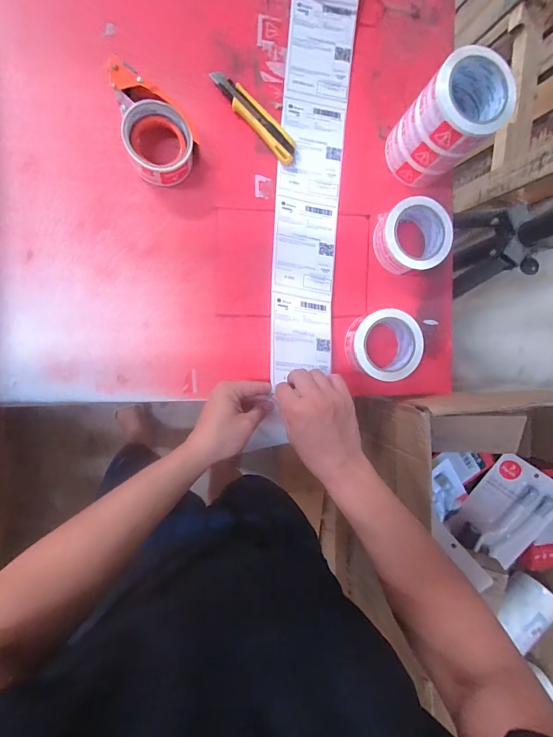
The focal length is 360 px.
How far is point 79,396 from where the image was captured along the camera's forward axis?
1.679 feet

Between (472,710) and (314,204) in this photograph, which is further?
(314,204)

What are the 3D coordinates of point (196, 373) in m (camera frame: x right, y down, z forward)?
(-0.121, 0.007, 0.541)

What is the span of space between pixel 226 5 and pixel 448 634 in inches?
33.18

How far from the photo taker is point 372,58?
559mm

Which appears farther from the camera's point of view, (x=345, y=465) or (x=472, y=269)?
(x=472, y=269)

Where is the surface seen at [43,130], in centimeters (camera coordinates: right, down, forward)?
(-31.9, -32.7, 49.0)

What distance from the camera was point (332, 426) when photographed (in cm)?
40.5

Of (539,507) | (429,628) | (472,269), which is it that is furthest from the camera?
(539,507)

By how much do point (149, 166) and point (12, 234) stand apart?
21.0cm

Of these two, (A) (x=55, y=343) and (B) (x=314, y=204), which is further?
(B) (x=314, y=204)

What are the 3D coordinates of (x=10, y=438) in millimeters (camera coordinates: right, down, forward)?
(-866, 227, 1162)

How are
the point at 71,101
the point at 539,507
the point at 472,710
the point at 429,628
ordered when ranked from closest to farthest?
the point at 472,710, the point at 429,628, the point at 71,101, the point at 539,507

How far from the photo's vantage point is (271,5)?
0.535 metres

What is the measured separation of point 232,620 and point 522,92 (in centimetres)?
128.4

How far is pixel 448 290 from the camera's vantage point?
59.7cm

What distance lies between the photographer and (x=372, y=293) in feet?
1.914

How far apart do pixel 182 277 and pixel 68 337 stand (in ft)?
0.593

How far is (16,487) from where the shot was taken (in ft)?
3.747

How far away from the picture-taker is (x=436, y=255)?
0.552 m

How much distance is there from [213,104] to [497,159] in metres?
0.778

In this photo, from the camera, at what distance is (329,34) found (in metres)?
0.551

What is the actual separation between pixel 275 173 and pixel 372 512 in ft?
1.614
